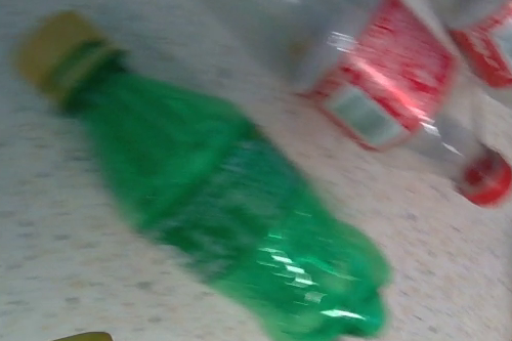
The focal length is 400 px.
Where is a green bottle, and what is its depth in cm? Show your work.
Pixel: (233, 192)
Endpoints: (42, 23), (354, 336)
Apparent span = √((354 - 42)² + (336 - 23)²) = 442 px
Real span ≈ 15.7 cm
Distance = focal length × real span / apparent span = 400 × 15.7 / 442 = 14.2 cm
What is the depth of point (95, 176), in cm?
16.5
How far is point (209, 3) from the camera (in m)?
0.19
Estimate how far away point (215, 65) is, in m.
0.19
